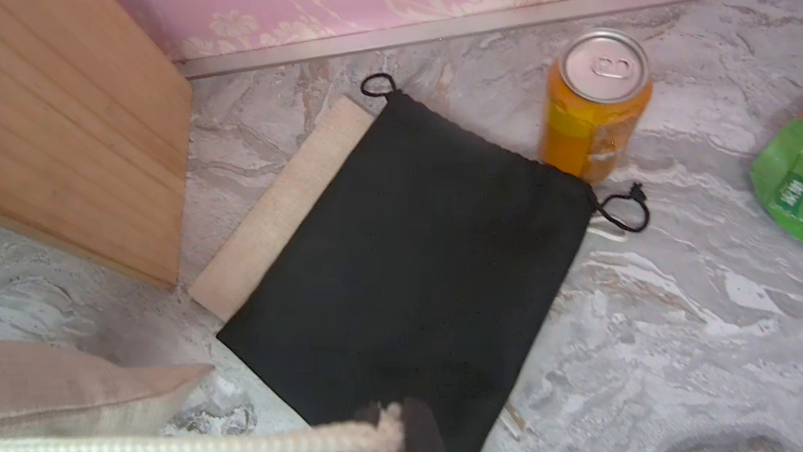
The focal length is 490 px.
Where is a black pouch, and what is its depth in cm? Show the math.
Pixel: (406, 291)
Opposite edges: (318, 199), (531, 343)
Size in pixels = sqrt((531 - 318)^2 + (343 - 199)^2) = 257 px
True size ≈ 19.5 cm
Distance from the camera = focal length * true size / size in pixels = 490 * 19.5 / 257 = 37.2 cm
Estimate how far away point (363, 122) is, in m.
0.460
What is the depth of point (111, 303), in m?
0.437
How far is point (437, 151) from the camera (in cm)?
41.9
